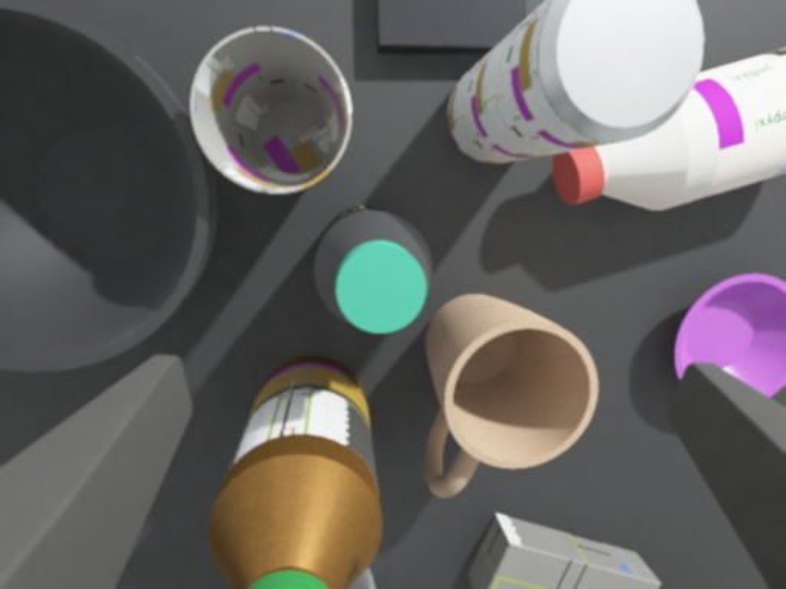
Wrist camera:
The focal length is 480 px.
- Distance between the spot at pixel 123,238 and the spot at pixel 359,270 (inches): 6.8
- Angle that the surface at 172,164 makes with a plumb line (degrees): 42
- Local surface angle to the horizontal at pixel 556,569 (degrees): 0
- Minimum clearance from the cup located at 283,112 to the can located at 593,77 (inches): 2.2
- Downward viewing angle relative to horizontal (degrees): 76
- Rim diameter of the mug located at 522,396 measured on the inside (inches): 2.5
